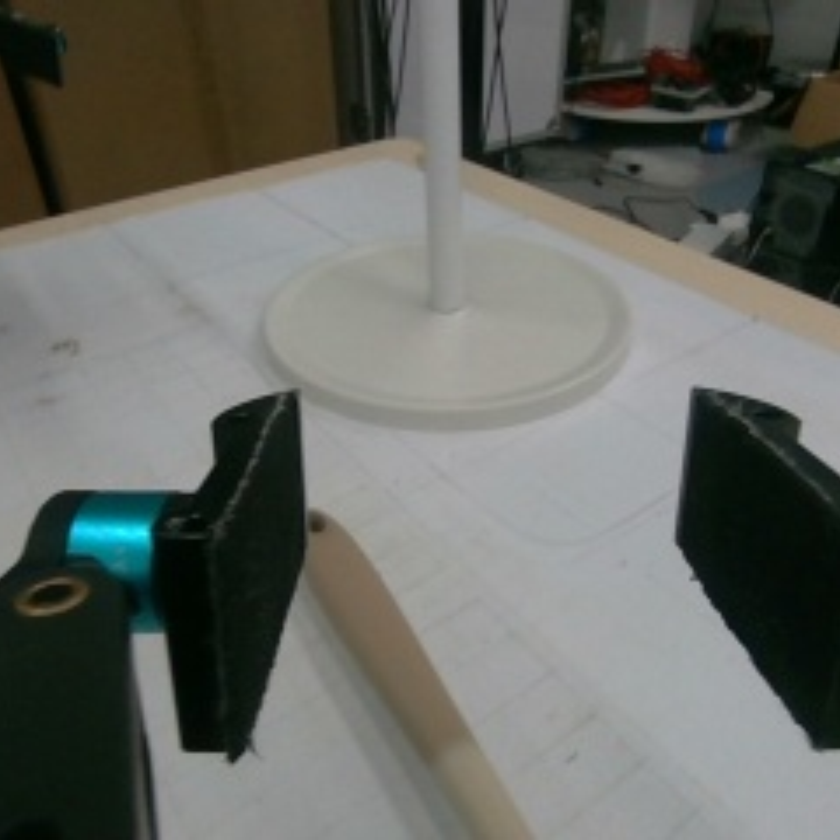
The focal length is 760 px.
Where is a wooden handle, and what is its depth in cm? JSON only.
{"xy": [362, 610], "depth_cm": 25.3}
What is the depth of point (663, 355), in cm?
41.1
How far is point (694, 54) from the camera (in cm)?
279.4
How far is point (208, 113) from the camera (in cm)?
193.5
